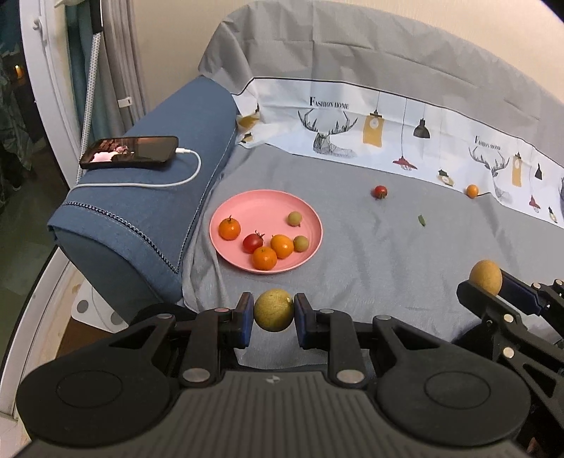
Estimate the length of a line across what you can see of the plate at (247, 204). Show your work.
True size ≈ 20.1 cm
Opposite edges: (208, 232), (323, 232)
Apparent size = 323 - 208 = 115 px
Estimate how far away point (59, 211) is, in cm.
26.6
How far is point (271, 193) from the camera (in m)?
0.525
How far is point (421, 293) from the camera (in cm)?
40.5
